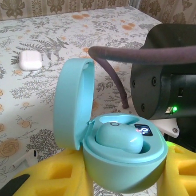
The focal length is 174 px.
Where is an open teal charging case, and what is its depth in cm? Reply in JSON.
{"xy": [73, 103], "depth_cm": 5.8}
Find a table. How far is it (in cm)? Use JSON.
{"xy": [4, 98], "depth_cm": 30.4}
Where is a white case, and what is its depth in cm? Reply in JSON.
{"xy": [31, 59], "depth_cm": 36.3}
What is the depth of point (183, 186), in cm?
5.6
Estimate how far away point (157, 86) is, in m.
0.112
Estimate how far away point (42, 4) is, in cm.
57.7
